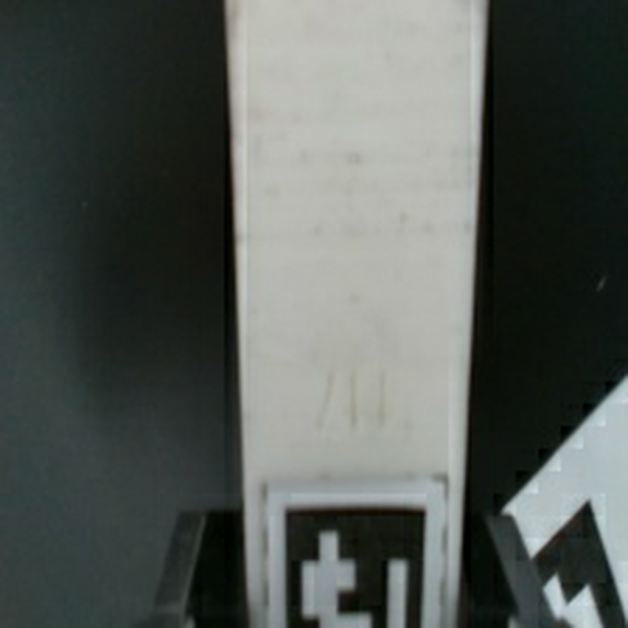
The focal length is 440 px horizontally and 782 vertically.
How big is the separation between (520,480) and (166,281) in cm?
8.9

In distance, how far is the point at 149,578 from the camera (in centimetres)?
11.2

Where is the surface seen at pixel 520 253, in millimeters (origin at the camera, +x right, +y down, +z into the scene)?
(46, -7, 102)

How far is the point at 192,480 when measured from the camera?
0.358ft

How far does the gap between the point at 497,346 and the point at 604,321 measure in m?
0.025

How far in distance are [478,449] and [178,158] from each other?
3.17 inches

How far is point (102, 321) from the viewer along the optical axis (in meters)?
0.103

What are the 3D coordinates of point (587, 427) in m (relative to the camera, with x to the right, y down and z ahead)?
(0.065, 0.016, 0.108)

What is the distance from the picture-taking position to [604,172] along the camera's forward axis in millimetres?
100

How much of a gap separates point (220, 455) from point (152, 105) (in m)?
0.048

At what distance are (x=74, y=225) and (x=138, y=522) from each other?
0.043 meters

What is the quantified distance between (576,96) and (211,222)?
0.082m

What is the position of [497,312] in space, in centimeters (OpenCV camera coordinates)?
(4.2, 0.0, 10.4)

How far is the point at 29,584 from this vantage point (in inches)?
4.43

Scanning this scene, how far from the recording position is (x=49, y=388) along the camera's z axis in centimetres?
10.5

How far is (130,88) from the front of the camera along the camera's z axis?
3.81 inches

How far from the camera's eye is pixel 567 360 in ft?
0.347

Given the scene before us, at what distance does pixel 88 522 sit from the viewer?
11.0 centimetres
